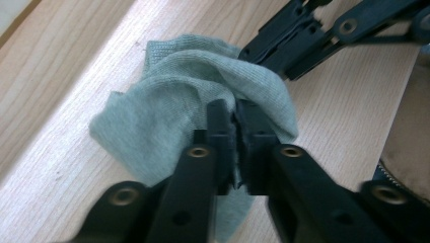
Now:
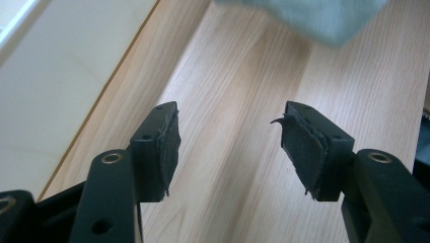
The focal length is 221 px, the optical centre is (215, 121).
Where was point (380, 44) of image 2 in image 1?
[341, 102]
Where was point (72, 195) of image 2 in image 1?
on the gripper
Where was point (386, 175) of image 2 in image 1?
on the gripper
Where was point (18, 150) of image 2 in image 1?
out of view
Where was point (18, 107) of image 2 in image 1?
out of view
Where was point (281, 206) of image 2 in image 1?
out of view
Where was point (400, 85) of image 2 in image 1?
[350, 161]
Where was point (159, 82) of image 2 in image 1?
[37, 113]
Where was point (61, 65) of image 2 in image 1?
out of view
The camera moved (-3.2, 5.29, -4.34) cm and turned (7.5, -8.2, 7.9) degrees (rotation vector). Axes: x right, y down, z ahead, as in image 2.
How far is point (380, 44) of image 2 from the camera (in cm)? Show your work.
In image 1: (341, 102)
Lens distortion: small
With the camera's turn undone = (341, 102) rotated by (-7.5, 8.2, -7.9) degrees = (383, 109)
Shift in y = 109 − 44 = 65 px
Pixels from centre = 109 − 121 = -12 px
Depth = (focal length × move down − pixels from centre × move ahead) / shift = (221 × 5.29 − (-12) × (-4.34)) / 65 = (1169.09 − 52.08) / 65 = 1117.01 / 65 = 17.2 cm
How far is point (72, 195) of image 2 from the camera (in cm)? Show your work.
In image 1: it moves with the camera, so can't triangulate
Depth by eye ≈ 7.1 cm
